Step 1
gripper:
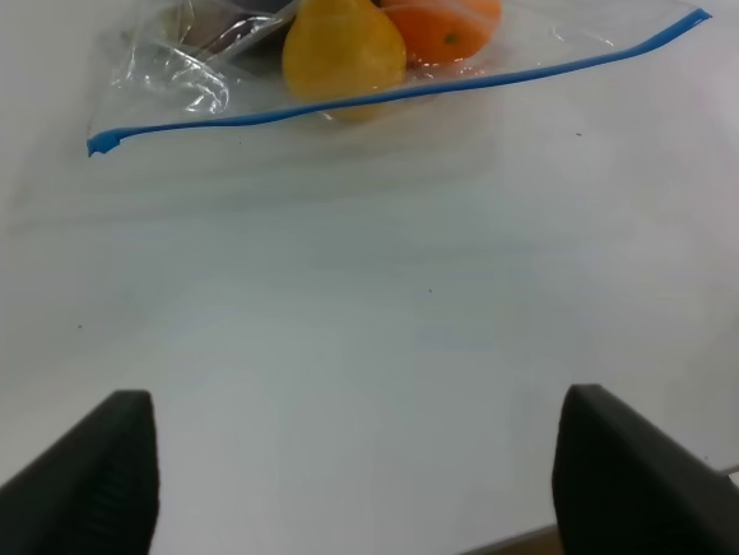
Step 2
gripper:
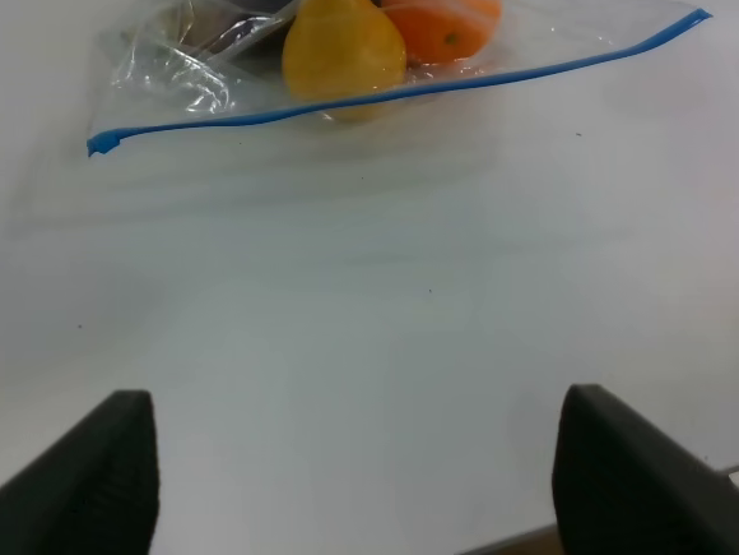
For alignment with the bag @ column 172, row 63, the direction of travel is left.
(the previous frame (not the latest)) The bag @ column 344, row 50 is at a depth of 44.4 centimeters.
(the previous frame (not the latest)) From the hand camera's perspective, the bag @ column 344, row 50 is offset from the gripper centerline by 0.9 centimeters up.
